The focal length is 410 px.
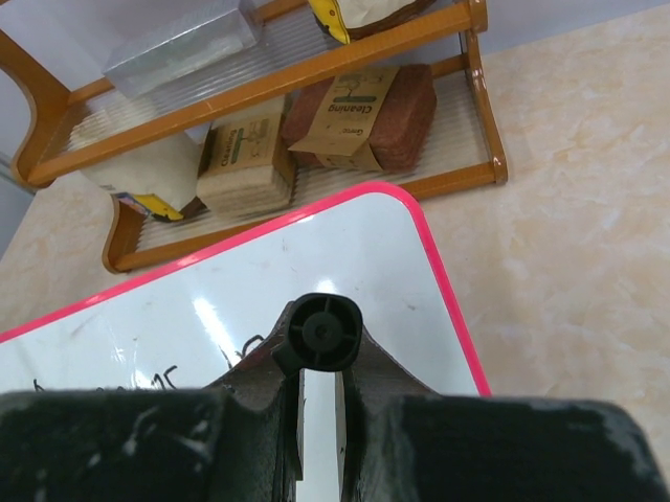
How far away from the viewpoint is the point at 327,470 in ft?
0.764

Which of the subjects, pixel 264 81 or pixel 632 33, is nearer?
pixel 264 81

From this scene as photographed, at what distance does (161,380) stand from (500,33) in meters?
0.506

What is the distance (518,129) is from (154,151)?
1.289 feet

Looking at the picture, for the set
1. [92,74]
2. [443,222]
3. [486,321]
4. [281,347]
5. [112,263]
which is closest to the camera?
[281,347]

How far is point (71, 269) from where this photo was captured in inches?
23.83

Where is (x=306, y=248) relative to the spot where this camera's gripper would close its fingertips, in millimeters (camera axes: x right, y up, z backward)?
(-12, 23, -76)

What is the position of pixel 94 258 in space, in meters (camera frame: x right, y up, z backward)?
(-0.352, -0.007, -0.595)

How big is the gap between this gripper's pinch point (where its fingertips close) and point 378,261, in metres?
0.076

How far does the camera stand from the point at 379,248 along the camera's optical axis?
218 mm

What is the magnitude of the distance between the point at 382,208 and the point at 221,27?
0.920 ft

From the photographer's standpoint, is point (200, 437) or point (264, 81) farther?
point (264, 81)

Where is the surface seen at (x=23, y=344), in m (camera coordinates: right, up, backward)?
(-0.217, -0.063, -0.282)

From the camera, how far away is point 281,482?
2.74 inches

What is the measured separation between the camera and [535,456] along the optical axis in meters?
0.031

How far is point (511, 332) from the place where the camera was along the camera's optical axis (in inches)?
12.98

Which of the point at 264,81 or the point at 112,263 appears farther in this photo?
the point at 112,263

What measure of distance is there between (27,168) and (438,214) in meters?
0.442

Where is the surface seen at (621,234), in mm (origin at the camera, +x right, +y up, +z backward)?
(236, 16, -334)

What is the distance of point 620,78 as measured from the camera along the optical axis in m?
0.405

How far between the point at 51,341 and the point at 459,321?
26.6 cm

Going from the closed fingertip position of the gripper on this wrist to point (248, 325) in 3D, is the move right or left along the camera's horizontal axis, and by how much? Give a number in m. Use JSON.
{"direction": "left", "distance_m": 0.047}

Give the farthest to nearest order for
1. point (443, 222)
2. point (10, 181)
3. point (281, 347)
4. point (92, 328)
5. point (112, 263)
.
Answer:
point (10, 181) → point (112, 263) → point (443, 222) → point (92, 328) → point (281, 347)

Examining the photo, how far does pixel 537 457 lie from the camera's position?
31 millimetres

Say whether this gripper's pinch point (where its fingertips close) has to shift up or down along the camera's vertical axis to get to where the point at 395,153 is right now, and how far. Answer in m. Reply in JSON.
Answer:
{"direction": "up", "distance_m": 0.118}

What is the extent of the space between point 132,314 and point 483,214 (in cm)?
31.0

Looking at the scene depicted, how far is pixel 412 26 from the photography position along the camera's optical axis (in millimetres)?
309
